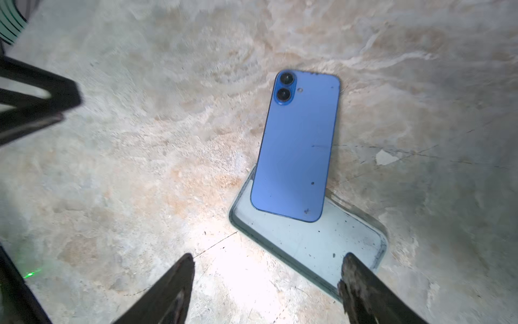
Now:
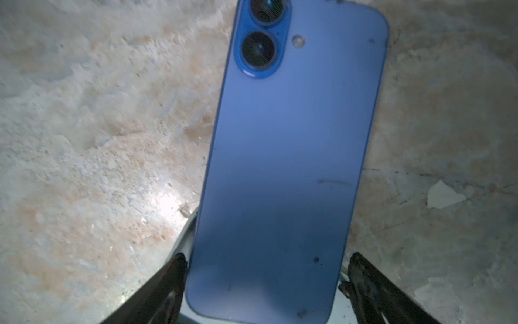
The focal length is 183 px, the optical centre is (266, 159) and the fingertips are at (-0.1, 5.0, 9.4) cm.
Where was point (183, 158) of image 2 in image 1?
[249, 143]
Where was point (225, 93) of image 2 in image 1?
[269, 113]
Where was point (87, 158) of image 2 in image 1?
[206, 145]
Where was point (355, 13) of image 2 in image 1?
[324, 77]
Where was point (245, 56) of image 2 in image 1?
[278, 97]
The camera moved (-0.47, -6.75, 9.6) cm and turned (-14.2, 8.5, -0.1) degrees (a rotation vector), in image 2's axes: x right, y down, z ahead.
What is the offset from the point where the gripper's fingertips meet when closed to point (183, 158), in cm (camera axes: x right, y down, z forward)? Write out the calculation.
In image 1: (249, 143)
Lens distortion: small
Corrected for the turn = (249, 143) rotated by (14.2, -8.5, 0.1) degrees = (219, 94)
Parallax in y = 94 − 158 = -64 px
Pixels from centre = 94 − 159 = -65 px
Depth = (focal length × move down − pixels from centre × move ahead) ÷ parallax = (183 × (-6.75) − (-65) × 9.6) ÷ (-64) = (-1235.25 − (-624)) ÷ (-64) = -611.25 ÷ (-64) = 9.6 cm
Right of the camera = (x − centre x) × depth ÷ focal length = (183 − 266) × 9.6 ÷ 183 = -4.4 cm
Down from the camera = (y − centre y) × depth ÷ focal length = (158 − 159) × 9.6 ÷ 183 = -0.1 cm
Offset = (right, down, depth) − fingertips = (-4.4, -0.1, 9.6) − (-0.1, 5.0, 9.4) = (-4.3, -5.1, 0.2) cm
Between the fingers? no
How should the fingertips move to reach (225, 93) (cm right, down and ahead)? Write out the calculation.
In image 1: (269, 113)
Lens distortion: small, but non-square pixels can throw off triangulation
Estimated depth ≈ 8.1 cm
Right of the camera ≈ -1.8 cm
Down from the camera ≈ -2.7 cm
Offset = (right, down, depth) − fingertips = (-1.8, -2.7, 8.1) − (-0.1, 5.0, 9.4) = (-1.7, -7.7, -1.3) cm
Between the fingers? no
